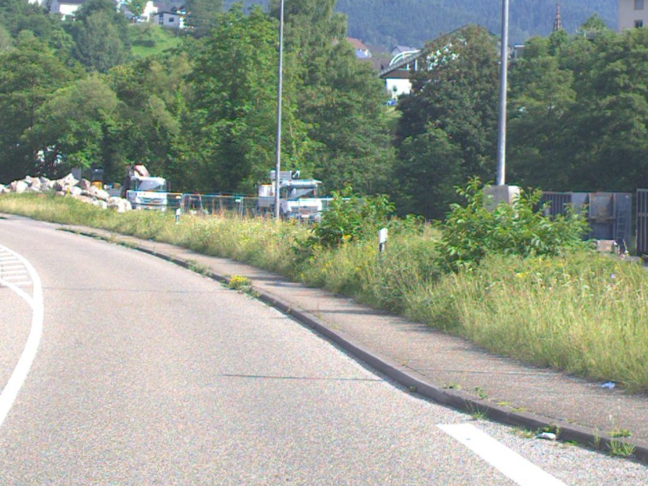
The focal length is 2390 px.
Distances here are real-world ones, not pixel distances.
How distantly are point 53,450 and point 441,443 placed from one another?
8.66ft

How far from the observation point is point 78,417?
18.7 metres

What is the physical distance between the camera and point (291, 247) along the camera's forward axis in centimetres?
5365

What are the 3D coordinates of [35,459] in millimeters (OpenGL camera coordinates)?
(-1880, -1403, -15602)

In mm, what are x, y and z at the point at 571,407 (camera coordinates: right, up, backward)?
(1886, -1243, -18248)

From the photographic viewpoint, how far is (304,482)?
14114 mm

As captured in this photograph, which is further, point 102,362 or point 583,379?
point 102,362

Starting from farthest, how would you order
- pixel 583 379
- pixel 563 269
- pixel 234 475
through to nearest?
1. pixel 563 269
2. pixel 583 379
3. pixel 234 475

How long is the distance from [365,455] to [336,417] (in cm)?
280

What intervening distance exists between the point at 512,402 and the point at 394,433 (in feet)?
5.71

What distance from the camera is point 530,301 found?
1051 inches

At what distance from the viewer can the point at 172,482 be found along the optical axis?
1411 centimetres

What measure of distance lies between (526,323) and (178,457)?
9.11 m

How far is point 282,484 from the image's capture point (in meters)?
14.0

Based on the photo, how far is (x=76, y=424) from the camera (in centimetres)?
1795

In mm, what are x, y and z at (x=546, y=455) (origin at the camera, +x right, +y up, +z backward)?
(1442, -1373, -15549)

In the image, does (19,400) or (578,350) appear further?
(578,350)

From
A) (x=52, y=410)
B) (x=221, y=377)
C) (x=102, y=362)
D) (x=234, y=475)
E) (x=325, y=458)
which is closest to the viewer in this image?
(x=234, y=475)

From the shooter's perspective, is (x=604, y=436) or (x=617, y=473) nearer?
(x=617, y=473)

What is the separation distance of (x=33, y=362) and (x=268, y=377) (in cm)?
358

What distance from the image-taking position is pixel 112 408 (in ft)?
63.5

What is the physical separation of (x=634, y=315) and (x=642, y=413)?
435cm

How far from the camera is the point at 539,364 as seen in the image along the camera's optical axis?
22.5 metres
